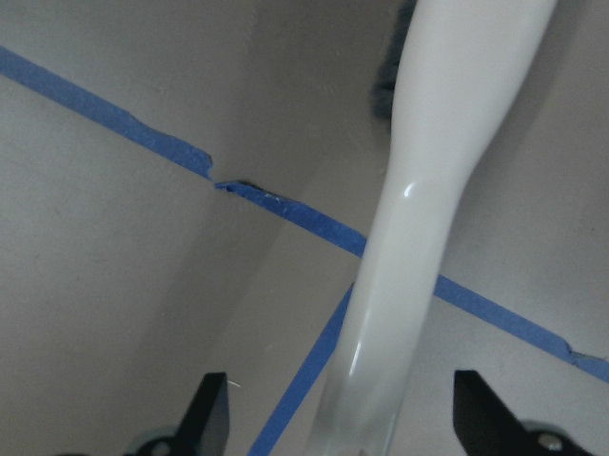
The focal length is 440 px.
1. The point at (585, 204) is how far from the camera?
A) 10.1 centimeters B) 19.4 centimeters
B
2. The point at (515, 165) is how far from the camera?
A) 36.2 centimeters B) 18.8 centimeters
B
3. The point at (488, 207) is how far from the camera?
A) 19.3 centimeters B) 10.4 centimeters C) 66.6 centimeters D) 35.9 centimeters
A
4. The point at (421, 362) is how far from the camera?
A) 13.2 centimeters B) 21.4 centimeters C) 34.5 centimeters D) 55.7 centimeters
B
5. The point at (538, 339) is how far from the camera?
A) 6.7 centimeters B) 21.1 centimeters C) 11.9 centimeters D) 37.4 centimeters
B
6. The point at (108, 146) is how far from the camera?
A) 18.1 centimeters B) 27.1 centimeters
A
